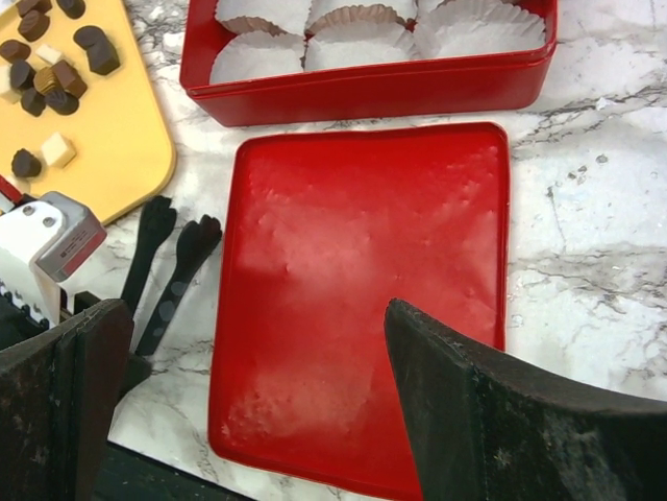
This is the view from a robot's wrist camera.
### Going to the red lid and then back again, does the gripper move leftward first, in the camera's view?
A) no
B) yes
A

### During a left-to-right gripper sweep in the camera's view, is the red lid reached before or after the gripper's present spot?
A) after
B) before
A

